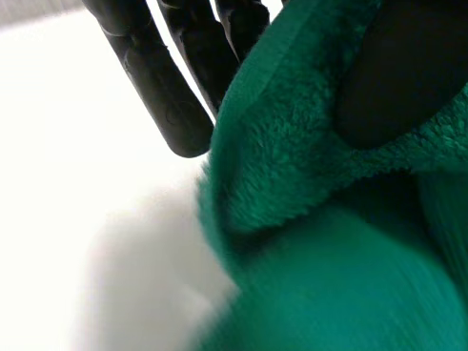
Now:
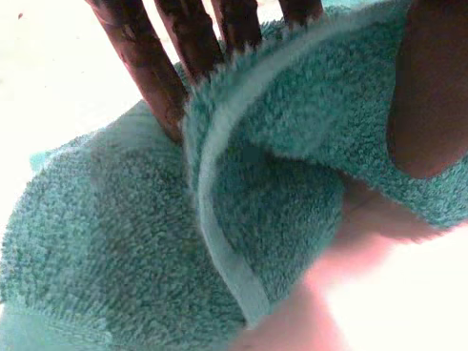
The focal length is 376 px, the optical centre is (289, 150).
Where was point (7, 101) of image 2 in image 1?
out of view
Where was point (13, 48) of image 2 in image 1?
out of view
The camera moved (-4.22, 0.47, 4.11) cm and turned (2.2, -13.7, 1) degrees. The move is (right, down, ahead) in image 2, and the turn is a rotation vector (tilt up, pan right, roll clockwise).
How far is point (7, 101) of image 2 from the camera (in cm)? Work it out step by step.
Match in image 1: out of view, so can't triangulate
Depth by eye ≈ 53.4 cm
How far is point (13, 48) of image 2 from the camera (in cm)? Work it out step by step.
Match in image 1: out of view, so can't triangulate
Depth by eye ≈ 52.0 cm
